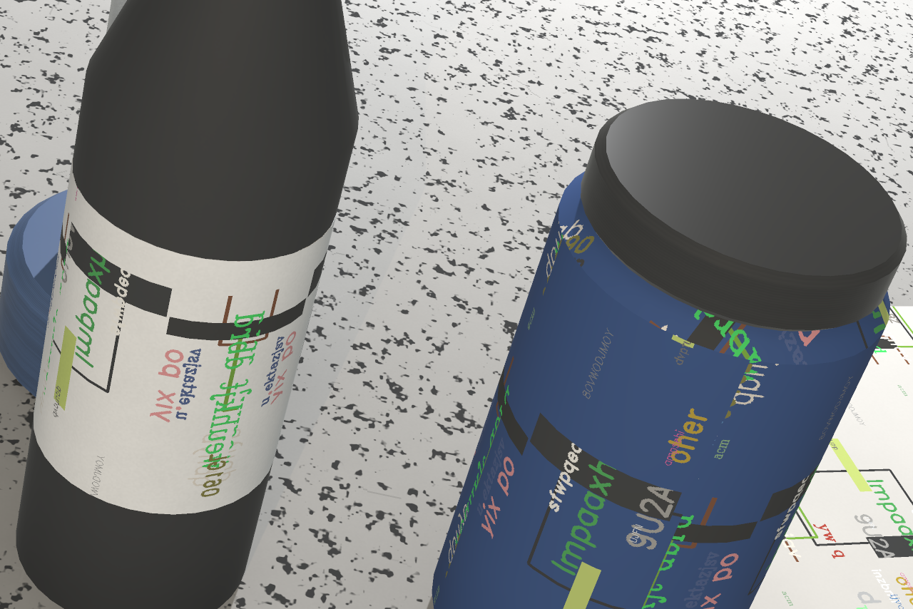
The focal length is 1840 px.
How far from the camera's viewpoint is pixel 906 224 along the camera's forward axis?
723 mm

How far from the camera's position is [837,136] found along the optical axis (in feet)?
2.523

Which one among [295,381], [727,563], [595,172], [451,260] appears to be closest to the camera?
[595,172]

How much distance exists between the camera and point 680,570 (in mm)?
428

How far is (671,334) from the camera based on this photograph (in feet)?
1.284

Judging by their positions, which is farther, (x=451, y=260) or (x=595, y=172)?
(x=451, y=260)

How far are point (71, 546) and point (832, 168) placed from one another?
0.664 ft

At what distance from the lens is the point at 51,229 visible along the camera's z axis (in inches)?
20.54

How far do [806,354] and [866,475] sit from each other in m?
0.164

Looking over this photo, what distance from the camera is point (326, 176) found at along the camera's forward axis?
0.394 metres

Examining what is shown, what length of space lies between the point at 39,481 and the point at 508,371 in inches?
4.60

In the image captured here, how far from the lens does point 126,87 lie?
1.247 feet

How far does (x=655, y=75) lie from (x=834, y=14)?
0.465 feet

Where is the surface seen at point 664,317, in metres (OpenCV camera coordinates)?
(0.044, 0.003, 0.392)

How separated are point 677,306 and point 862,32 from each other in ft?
1.662

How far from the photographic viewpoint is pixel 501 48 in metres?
0.757

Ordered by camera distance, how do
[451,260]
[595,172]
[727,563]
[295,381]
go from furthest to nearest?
[451,260]
[295,381]
[727,563]
[595,172]

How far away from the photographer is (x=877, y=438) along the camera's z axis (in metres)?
0.564

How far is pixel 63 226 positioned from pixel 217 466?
6.7 centimetres

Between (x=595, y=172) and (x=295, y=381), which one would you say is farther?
(x=295, y=381)

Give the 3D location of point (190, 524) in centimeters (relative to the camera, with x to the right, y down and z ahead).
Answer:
(-6.4, 5.3, 44.0)

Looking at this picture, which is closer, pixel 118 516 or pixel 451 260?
pixel 118 516

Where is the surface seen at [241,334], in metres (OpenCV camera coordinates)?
(-0.048, 0.007, 0.408)
